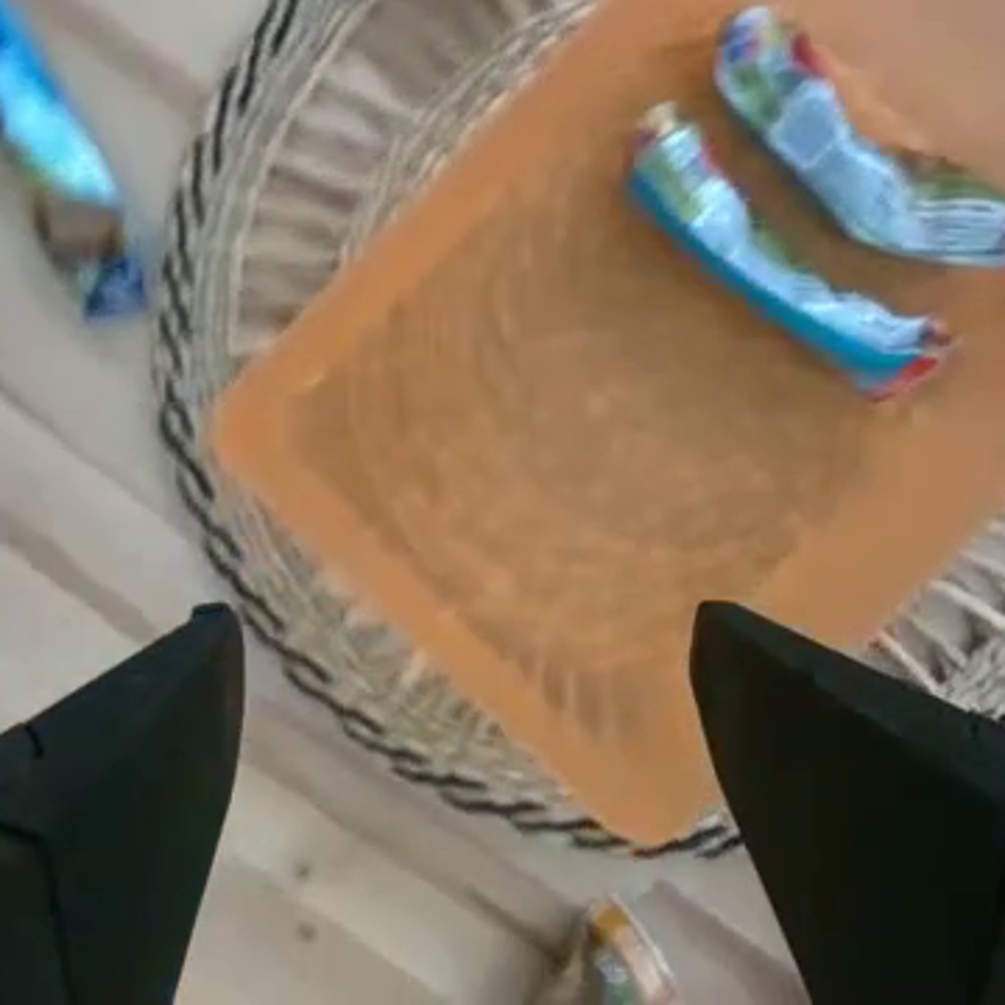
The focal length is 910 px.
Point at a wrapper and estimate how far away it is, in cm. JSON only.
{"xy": [886, 347], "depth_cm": 29.4}
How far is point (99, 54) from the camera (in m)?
0.322
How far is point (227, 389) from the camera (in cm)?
32.4
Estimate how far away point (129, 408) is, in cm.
33.0
